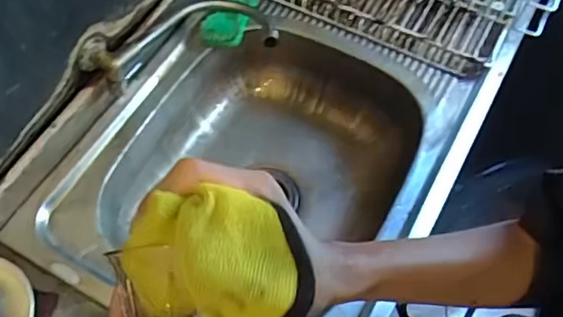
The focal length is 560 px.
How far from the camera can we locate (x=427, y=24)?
928 millimetres

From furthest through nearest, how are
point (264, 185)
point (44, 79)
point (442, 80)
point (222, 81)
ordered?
point (222, 81) → point (442, 80) → point (44, 79) → point (264, 185)

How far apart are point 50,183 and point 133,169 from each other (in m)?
0.13

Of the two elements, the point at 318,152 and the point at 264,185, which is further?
the point at 318,152

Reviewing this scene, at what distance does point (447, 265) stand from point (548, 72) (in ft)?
2.32

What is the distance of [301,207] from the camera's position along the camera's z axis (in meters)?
0.92

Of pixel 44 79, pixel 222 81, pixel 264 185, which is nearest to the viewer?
pixel 264 185

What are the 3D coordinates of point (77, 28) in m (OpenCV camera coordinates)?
(-0.262, -0.166, 0.710)

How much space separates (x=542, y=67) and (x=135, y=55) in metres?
0.66

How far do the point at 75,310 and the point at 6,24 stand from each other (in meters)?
0.34

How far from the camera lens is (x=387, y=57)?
3.023ft

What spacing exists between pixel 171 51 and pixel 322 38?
24.6 centimetres

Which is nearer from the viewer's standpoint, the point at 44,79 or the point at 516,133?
the point at 44,79

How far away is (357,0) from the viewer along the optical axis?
0.97 meters

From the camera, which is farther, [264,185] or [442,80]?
[442,80]

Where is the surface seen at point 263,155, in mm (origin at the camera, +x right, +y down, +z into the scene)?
(-33, -4, 975)

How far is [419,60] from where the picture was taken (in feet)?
2.97

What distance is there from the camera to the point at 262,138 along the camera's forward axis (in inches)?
38.10

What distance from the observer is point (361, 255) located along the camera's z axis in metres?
0.35

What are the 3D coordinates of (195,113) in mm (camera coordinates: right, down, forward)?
(-145, -75, 937)

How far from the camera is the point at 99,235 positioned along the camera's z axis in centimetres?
73.5

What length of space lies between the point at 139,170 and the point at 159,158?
1.95 inches

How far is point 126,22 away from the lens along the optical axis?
0.80 m
